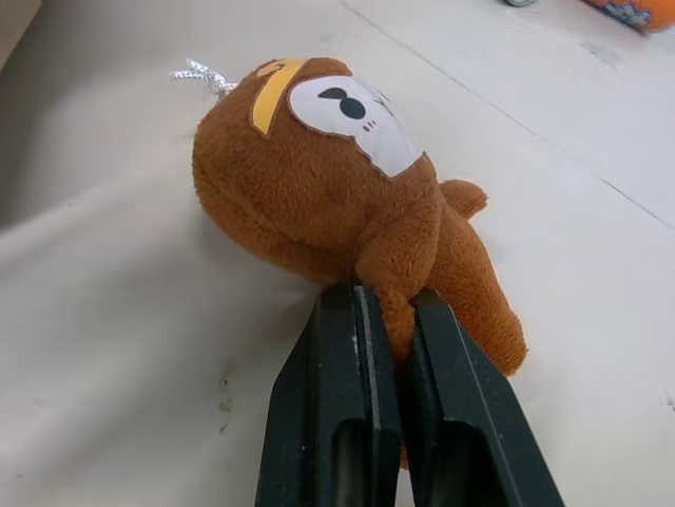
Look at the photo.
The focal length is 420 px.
<question>Need to know the nearer one: the bear seen at [338, 202] or the point at [579, 440]. Tell me briefly.</question>
<answer>The bear seen at [338, 202] is nearer.</answer>
<question>How far back from the lens is the point at [384, 297]? Tell me briefly.</question>
<answer>Close to 81 millimeters.</answer>
<question>Say whether the point at [244, 316] is located less than 48 millimeters from the camera that shot this.</question>
<answer>no</answer>
<question>the point at [393, 225] further than 70 millimeters from cam</question>
<answer>yes</answer>
<question>Estimate how far the bear seen at [338, 202] lies from the point at [424, 292] in the physical scene. Tell me briefly.</question>
<answer>About 28 millimeters.</answer>
<question>I'd like to know the distance between the point at [398, 353] and the point at [244, 316]. Tell me briefly.</question>
<answer>approx 49 millimeters</answer>
<question>What's the range from the camera to the point at [62, 285]? Tell me briefly.</question>
<answer>It's about 99 millimeters away.</answer>
<question>Any idea how far the point at [384, 297] is from the point at [62, 285]? Tell me briefly.</question>
<answer>It comes to 77 millimeters.</answer>
